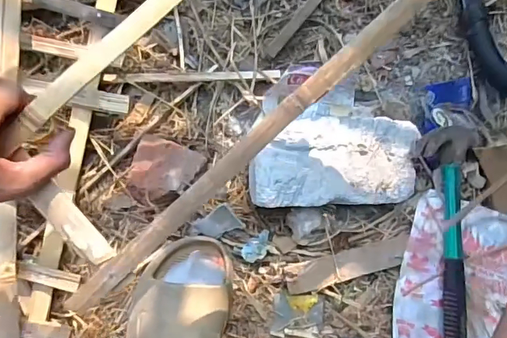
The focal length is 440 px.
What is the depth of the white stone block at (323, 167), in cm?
53.5
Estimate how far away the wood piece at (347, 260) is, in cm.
54.6
